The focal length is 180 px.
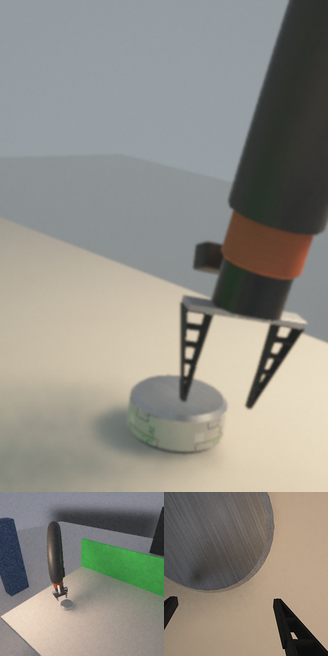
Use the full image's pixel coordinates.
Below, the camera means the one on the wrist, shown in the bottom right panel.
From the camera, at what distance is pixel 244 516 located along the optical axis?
0.097m

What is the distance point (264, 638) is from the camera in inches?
6.74

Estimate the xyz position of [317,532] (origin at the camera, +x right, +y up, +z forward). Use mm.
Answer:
(49, 29, 128)

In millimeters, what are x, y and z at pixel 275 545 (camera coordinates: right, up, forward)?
(22, 21, 136)

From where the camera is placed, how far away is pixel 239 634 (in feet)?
0.570

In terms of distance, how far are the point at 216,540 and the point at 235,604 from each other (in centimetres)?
7.3

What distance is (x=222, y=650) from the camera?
184 mm

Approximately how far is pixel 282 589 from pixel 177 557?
8.3 cm

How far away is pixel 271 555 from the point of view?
0.140 meters

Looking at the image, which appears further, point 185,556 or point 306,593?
point 306,593

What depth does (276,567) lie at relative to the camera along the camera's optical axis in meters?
0.143

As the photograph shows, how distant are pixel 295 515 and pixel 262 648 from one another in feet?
0.400

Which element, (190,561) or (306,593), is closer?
(190,561)

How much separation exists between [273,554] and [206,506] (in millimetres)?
62

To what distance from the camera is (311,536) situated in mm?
130

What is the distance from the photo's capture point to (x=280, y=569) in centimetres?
14.3

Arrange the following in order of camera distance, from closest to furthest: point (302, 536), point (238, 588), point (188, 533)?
1. point (188, 533)
2. point (302, 536)
3. point (238, 588)

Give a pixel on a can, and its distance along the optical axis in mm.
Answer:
(205, 536), 104 mm
